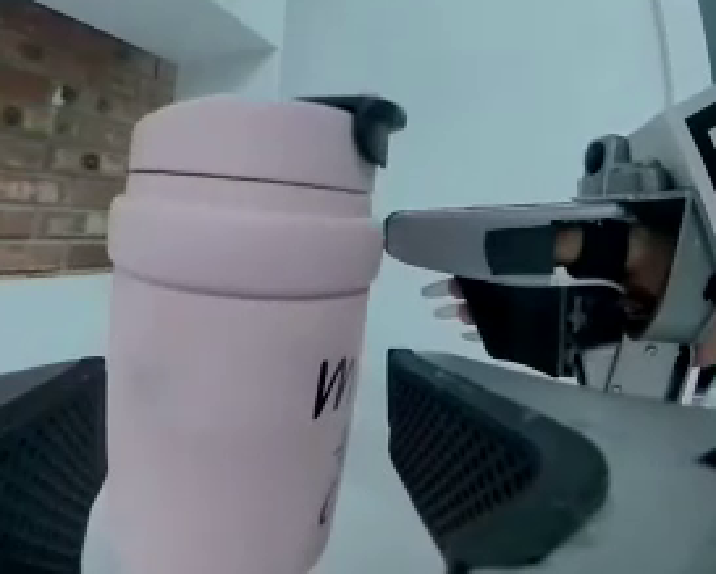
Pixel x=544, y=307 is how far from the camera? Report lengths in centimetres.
20.2 cm
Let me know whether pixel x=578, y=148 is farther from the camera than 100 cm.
no
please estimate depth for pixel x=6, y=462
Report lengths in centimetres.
5.0 cm
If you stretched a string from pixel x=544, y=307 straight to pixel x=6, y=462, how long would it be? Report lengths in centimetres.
21.1 cm
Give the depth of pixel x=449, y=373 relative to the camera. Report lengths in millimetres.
84 mm
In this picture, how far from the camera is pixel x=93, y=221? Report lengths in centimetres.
61.2 cm
